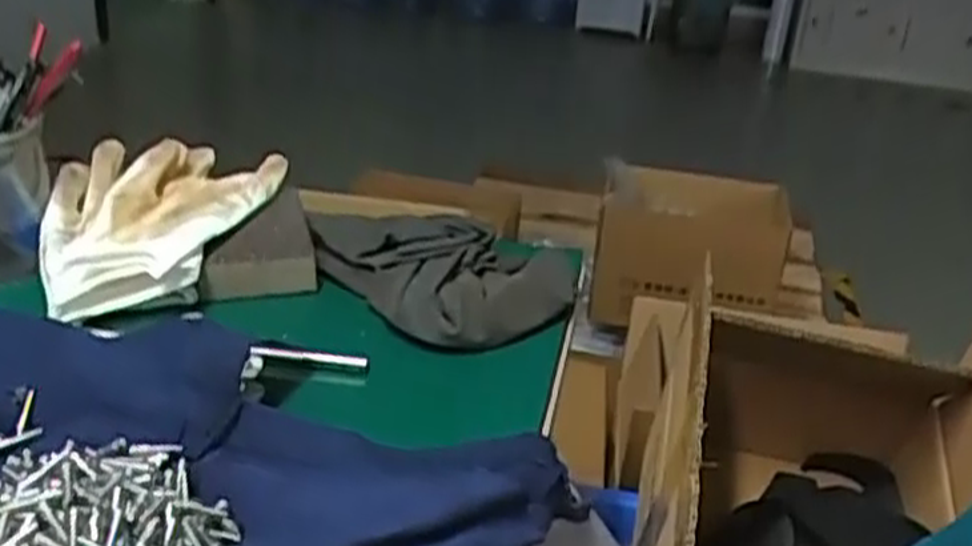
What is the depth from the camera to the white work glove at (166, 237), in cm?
63.0
